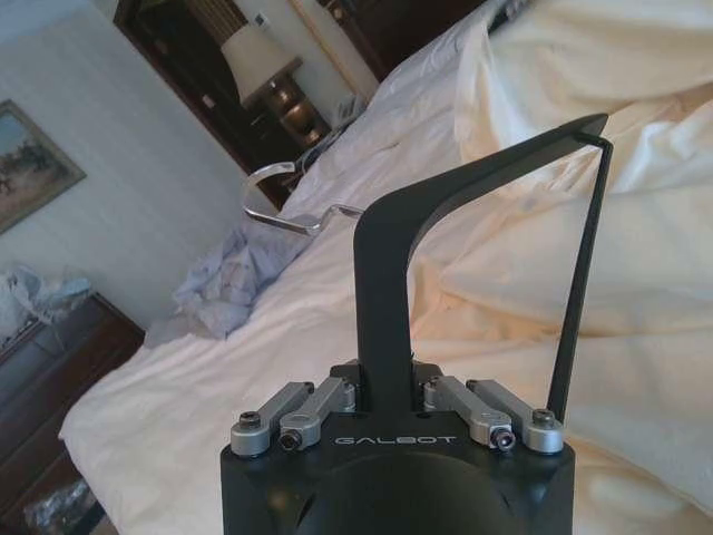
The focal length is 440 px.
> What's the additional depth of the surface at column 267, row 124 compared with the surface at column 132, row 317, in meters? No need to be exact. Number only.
0.6
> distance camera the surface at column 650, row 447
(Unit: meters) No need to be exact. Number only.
0.2
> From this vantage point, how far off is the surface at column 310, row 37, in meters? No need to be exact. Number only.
2.4
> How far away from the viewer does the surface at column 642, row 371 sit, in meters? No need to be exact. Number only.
0.2
